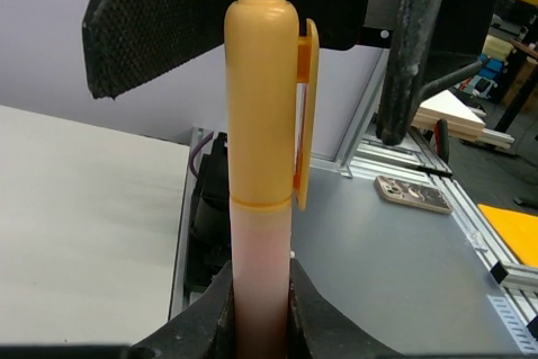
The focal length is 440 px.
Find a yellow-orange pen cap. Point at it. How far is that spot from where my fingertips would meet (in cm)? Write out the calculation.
Where the fingertips would meet: at (260, 270), depth ≈ 14.9 cm
Yellow-orange pen cap: at (262, 21), depth ≈ 7.7 cm
Ahead = object depth − fingertip depth = 7.7 − 14.9 = -7.2 cm
Right of the fingertips ≈ 0.1 cm
Down from the fingertips ≈ -5.2 cm
Total distance = √(ahead² + right² + down²) = √((-7.2)² + 0.1² + (-5.2)²) = 8.9 cm
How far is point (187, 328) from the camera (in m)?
0.090
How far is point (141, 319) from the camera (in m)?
0.456
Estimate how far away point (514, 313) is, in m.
0.653
